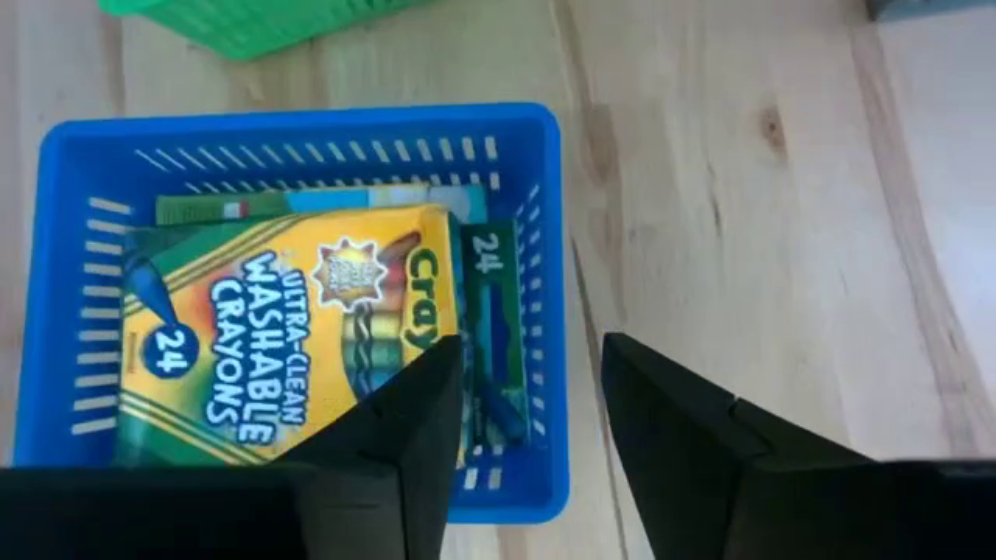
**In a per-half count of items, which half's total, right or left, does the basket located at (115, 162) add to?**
Left.

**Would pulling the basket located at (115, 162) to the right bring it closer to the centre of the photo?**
Yes.

